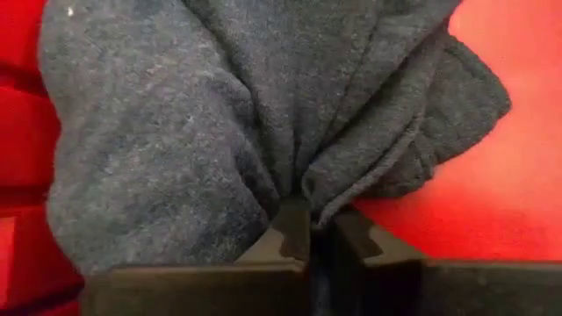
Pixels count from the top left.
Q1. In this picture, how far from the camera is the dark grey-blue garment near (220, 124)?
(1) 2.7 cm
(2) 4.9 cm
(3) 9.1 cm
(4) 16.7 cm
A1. (3)

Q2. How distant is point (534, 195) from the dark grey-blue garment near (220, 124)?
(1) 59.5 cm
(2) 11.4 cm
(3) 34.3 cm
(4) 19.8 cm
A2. (2)

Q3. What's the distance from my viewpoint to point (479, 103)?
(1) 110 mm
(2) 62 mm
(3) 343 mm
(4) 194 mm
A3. (1)

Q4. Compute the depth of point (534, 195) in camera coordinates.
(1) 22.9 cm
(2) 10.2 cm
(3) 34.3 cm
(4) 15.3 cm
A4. (2)

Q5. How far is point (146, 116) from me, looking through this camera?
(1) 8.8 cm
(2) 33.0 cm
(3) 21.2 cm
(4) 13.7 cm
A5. (1)

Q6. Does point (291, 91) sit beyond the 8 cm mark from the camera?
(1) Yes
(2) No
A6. (1)

